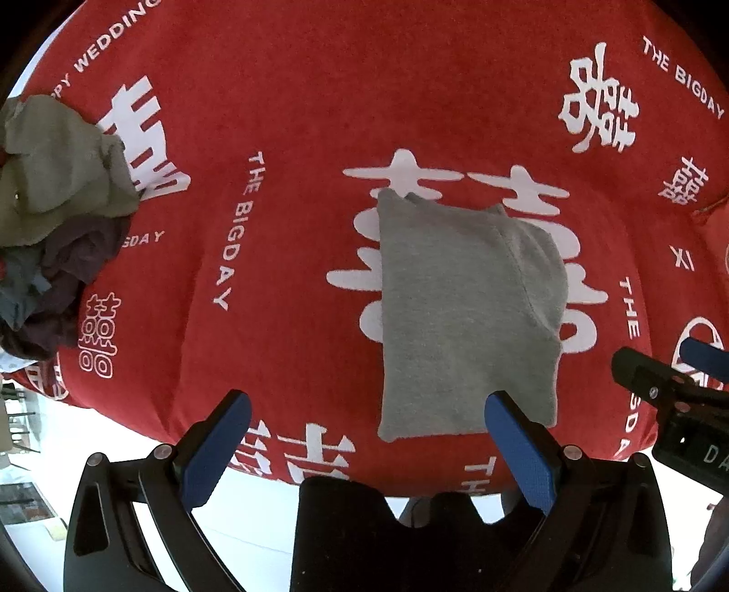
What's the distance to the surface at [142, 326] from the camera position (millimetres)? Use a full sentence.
The depth of the surface at [142, 326] is 384 mm.
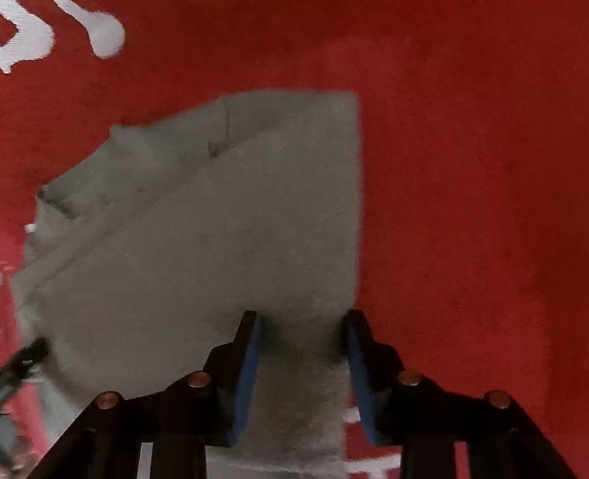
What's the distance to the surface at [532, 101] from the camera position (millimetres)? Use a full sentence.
The depth of the surface at [532, 101] is 119 mm.
